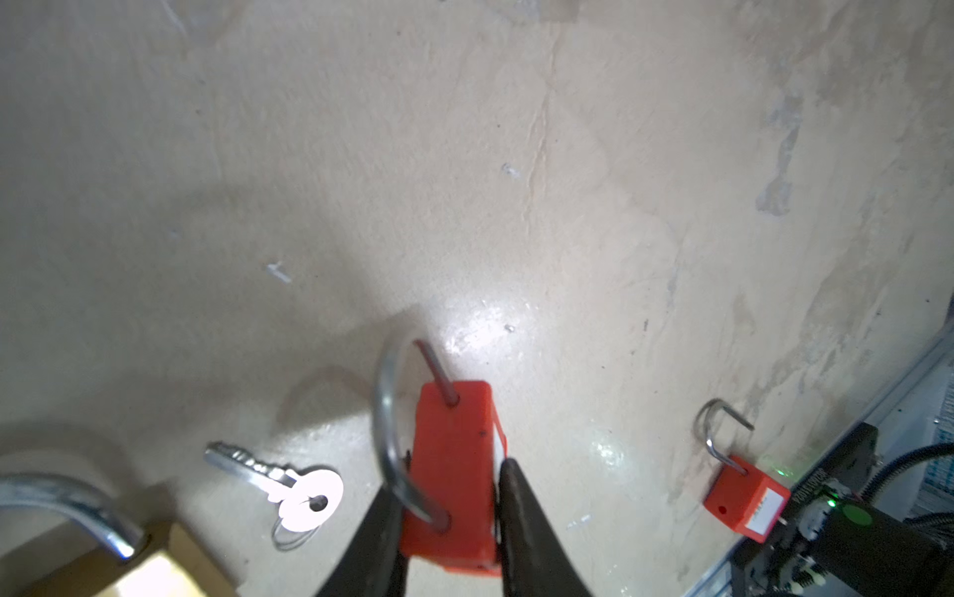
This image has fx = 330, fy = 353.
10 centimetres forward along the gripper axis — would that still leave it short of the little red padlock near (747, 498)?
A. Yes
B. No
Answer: B
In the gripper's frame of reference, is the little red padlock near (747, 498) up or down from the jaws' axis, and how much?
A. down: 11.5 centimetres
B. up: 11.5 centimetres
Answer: A
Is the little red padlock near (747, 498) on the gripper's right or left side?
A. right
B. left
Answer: A
